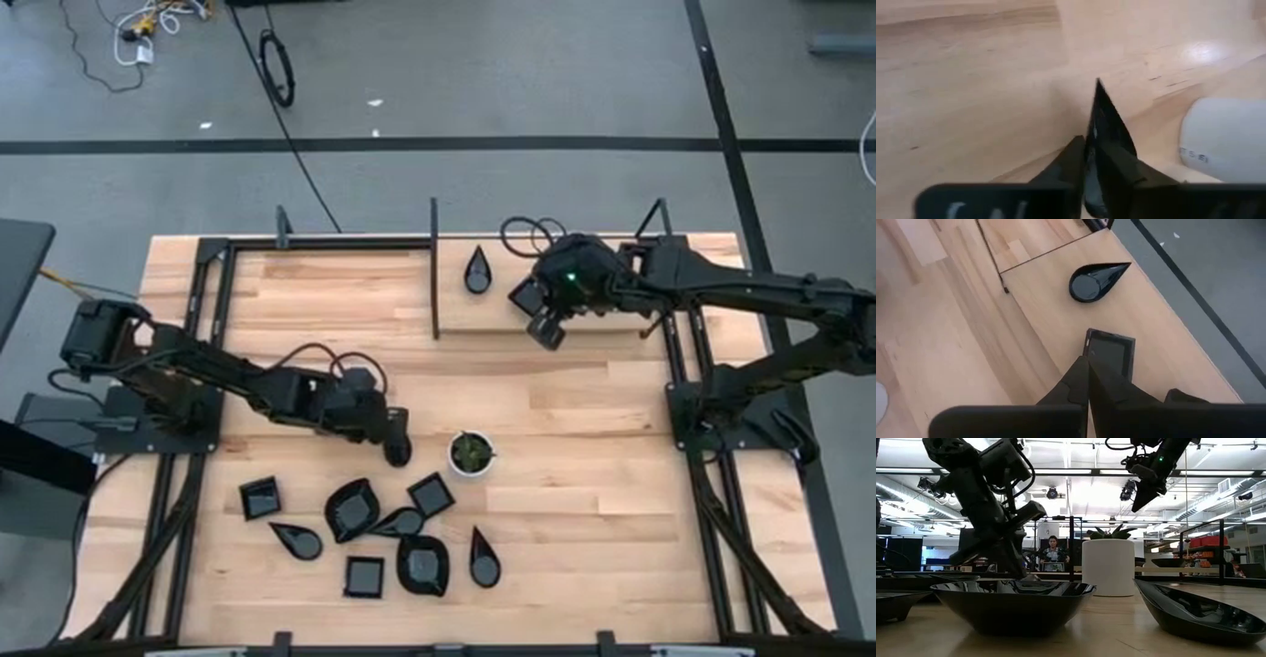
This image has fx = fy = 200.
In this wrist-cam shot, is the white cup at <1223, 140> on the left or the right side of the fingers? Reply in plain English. Right!
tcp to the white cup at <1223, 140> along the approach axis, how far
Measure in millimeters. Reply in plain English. 38 mm or so.
